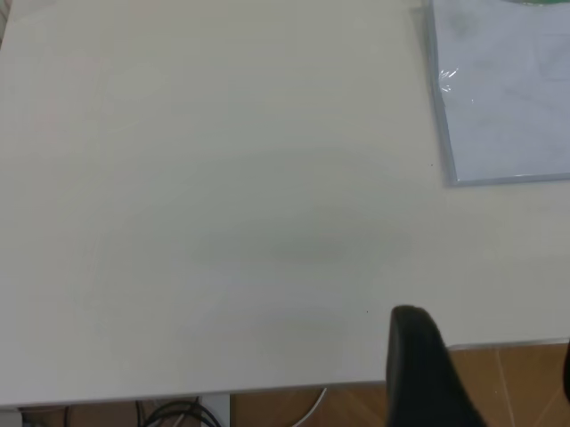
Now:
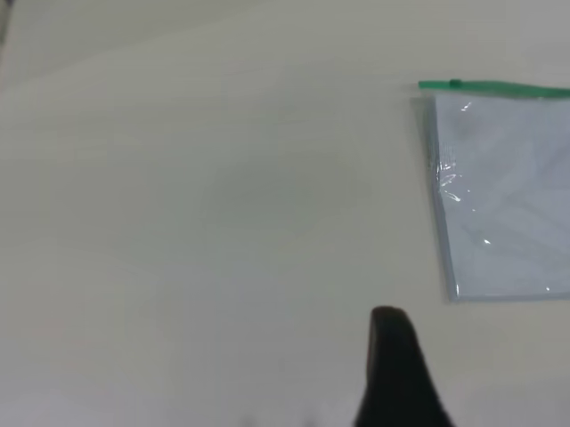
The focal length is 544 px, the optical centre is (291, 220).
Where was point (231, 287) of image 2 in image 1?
[231, 179]
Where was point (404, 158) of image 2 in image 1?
[401, 59]
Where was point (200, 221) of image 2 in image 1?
[201, 122]
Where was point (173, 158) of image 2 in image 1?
[174, 67]
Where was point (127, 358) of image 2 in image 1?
[131, 243]
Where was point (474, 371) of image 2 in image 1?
[474, 246]
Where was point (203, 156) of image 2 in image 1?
[203, 64]
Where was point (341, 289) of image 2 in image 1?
[340, 177]
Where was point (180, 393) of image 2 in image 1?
[182, 272]
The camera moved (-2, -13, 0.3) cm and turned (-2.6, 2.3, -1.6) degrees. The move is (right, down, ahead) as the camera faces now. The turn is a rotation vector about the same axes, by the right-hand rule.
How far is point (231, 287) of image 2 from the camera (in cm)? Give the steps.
Match in image 1: (231, 179)
Lens distortion: small
With the camera's turn undone = (231, 179) rotated by (2.6, -2.3, 1.6) degrees = (210, 152)
Shift in y = 152 - 287 = -135 px
Pixels from centre = 152 - 220 = -68 px
Depth = (focal length * move down - pixels from centre * move ahead) / shift = (544 * (-13) - (-68) * 0.3) / (-135) = (-7072 - (-20.4)) / (-135) = -7051.6 / (-135) = 52.2 cm
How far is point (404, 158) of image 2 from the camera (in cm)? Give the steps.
Match in image 1: (401, 59)
Lens distortion: small
With the camera's turn undone = (401, 59) rotated by (2.6, -2.3, 1.6) degrees = (385, 36)
Shift in y = 36 - 158 = -122 px
Pixels from centre = 36 - 220 = -184 px
Depth = (focal length * move down - pixels from centre * move ahead) / shift = (544 * (-13) - (-184) * 0.3) / (-122) = (-7072 - (-55.2)) / (-122) = -7016.8 / (-122) = 57.5 cm
